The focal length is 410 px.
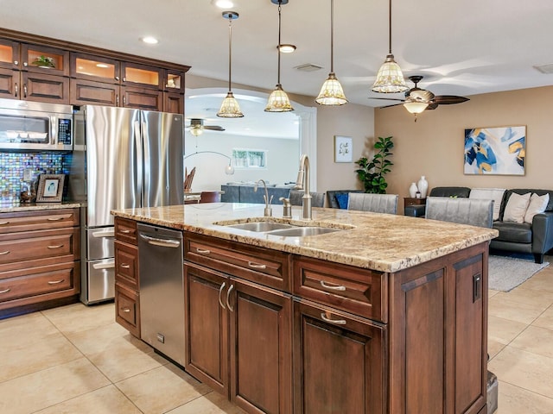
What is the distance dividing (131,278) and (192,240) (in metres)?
0.90

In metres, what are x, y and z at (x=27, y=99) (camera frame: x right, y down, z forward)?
(-2.23, -0.96, 3.71)

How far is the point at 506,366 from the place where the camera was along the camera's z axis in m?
2.59

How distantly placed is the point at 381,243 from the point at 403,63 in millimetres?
3726

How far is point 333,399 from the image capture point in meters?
1.53

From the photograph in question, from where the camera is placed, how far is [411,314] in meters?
1.46

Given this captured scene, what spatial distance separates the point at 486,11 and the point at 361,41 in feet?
3.65

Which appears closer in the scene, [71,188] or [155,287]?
[155,287]

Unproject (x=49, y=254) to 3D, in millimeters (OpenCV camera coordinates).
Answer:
(-2034, 422, 3719)

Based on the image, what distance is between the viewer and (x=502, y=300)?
3906mm

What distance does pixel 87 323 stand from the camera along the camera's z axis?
343 centimetres

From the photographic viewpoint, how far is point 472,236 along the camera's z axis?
6.01 ft

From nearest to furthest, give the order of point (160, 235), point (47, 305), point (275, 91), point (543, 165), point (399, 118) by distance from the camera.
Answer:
point (160, 235)
point (275, 91)
point (47, 305)
point (543, 165)
point (399, 118)

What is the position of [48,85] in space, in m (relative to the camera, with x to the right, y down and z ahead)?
(-2.10, -1.12, 3.83)

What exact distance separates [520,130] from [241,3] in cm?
515

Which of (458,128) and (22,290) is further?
(458,128)

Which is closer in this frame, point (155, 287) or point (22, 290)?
point (155, 287)

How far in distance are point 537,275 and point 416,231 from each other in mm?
3669

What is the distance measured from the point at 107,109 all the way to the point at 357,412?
3.46m

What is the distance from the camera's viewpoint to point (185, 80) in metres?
5.09

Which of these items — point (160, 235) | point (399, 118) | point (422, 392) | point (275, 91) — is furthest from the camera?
point (399, 118)

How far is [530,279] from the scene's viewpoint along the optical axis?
465 cm

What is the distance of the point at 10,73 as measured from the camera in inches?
143
